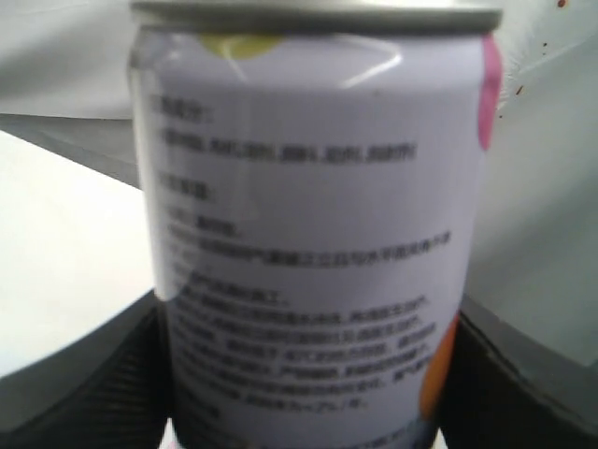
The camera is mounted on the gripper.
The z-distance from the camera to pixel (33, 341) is 17.3 inches.
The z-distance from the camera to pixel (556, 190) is 34.7 inches.
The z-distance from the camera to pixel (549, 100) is 31.7 inches.
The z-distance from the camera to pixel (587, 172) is 33.6 inches.
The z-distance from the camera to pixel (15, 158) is 26.2 inches.
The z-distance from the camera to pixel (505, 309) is 40.7 inches.
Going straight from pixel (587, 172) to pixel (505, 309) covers 13.7 inches.
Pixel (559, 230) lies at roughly 36.2 inches from the camera.
